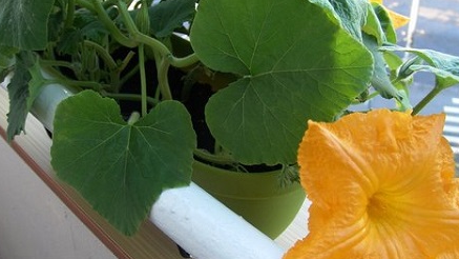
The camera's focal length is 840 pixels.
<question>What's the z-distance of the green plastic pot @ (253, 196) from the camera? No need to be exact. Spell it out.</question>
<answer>Eight hundred sixteen millimetres</answer>
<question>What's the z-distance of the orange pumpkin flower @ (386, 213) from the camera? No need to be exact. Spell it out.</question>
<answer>Seven hundred eighteen millimetres</answer>
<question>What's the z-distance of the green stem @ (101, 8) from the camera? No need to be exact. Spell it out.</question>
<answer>Eight hundred seventy-seven millimetres</answer>
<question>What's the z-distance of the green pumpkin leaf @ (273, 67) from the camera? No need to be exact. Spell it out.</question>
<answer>Seven hundred thirty-seven millimetres</answer>
